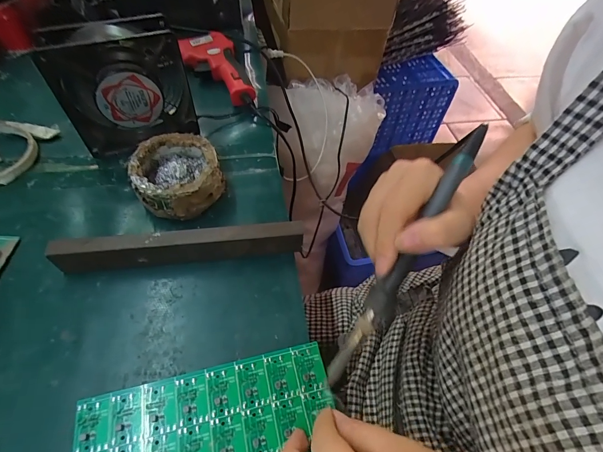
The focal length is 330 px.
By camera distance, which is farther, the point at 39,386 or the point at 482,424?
the point at 39,386

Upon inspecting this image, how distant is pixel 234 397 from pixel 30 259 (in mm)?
222

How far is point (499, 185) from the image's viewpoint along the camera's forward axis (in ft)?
0.66

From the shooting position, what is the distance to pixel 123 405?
22.3 cm

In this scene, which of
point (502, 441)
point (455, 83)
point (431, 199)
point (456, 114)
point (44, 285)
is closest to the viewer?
point (502, 441)

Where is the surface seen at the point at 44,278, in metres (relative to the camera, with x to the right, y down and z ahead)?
(-0.220, 0.045, 0.282)

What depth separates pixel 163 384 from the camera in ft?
0.76

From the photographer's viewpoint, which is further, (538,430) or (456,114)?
(456,114)

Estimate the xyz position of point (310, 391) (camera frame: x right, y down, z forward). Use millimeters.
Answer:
(6, 118, 236)

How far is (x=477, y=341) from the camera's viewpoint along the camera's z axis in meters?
0.17

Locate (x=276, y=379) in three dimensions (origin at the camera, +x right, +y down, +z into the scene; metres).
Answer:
(-0.018, 0.111, 0.238)

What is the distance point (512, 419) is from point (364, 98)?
745 mm

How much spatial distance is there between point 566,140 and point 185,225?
0.30 metres

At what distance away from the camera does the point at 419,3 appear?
1.03 m

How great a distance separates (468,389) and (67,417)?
259mm

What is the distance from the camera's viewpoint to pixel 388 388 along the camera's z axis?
0.31m

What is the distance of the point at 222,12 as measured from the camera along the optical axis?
521 millimetres

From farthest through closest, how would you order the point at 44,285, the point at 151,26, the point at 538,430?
the point at 151,26 > the point at 44,285 > the point at 538,430

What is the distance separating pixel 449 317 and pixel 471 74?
207.9cm

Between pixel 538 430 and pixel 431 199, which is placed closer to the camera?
pixel 538 430

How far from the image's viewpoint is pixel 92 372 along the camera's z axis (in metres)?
0.24

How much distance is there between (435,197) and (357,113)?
57.7cm

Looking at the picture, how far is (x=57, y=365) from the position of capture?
0.24 m
